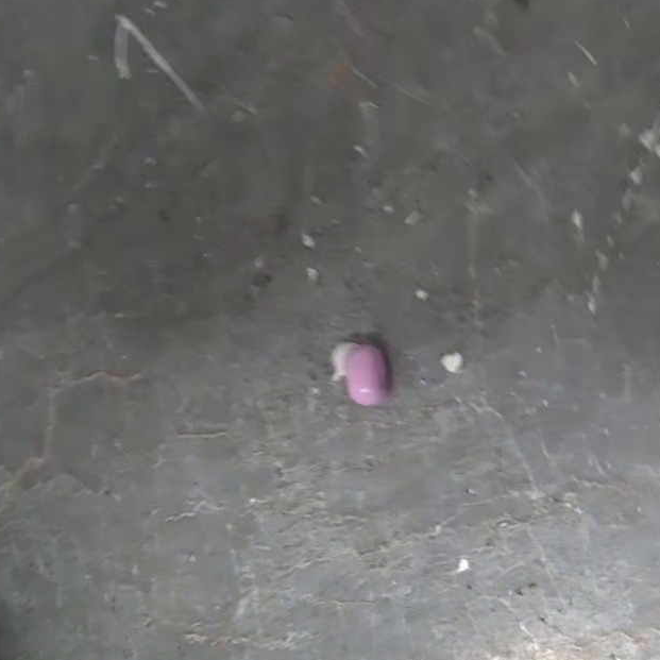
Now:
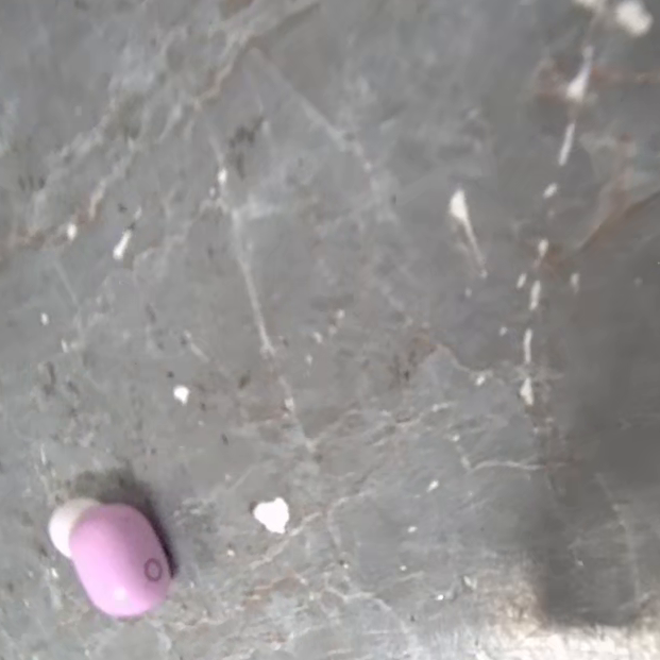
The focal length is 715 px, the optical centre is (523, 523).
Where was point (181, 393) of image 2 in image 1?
[420, 294]
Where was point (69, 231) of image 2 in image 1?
[386, 208]
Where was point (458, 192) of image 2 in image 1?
[577, 213]
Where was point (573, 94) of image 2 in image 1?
[632, 177]
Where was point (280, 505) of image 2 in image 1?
[457, 357]
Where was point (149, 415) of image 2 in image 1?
[400, 303]
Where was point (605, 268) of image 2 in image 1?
[635, 252]
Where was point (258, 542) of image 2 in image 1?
[439, 377]
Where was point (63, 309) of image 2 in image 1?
[370, 246]
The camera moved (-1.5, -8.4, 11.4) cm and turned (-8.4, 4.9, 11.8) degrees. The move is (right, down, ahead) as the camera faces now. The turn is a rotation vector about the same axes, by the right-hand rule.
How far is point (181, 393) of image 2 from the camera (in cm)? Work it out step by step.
In image 1: (420, 294)
Lens distortion: small, but non-square pixels can throw off triangulation
Depth by eye ≈ 13.6 cm
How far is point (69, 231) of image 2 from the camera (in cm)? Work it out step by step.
In image 1: (386, 208)
Lens distortion: small, but non-square pixels can throw off triangulation
Depth by eye ≈ 13.2 cm
